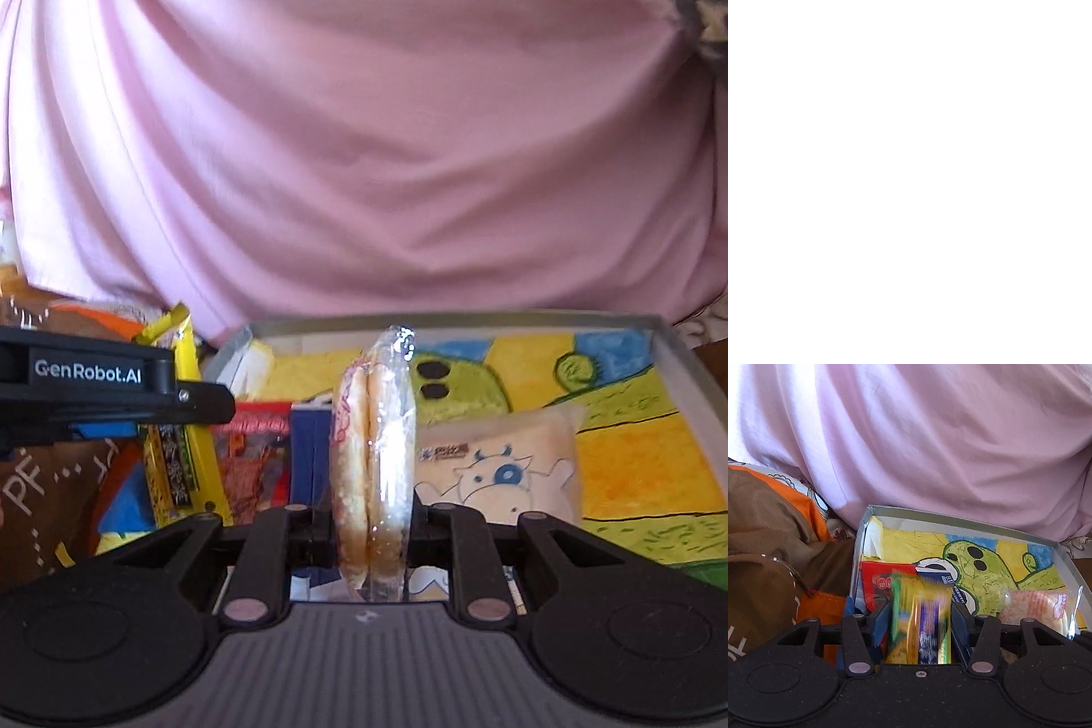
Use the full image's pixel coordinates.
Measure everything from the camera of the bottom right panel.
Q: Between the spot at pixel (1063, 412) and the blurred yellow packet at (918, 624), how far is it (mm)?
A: About 460 millimeters.
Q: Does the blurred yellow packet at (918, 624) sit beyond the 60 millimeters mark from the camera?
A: Yes.
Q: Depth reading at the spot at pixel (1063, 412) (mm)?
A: About 268 millimeters.
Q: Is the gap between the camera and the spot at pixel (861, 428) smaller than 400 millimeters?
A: Yes.
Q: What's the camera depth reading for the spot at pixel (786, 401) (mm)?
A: About 172 millimeters.
